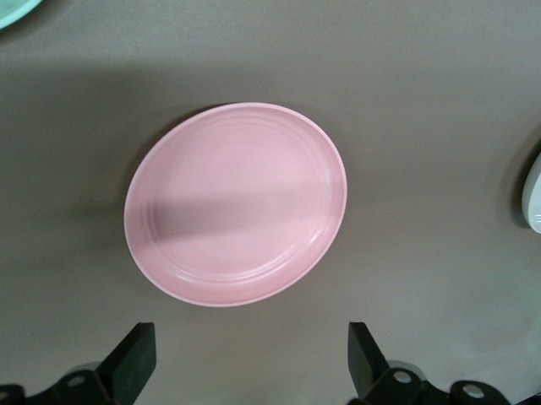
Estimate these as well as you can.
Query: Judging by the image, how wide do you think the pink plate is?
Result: 19.4 cm
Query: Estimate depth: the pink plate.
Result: 30.1 cm
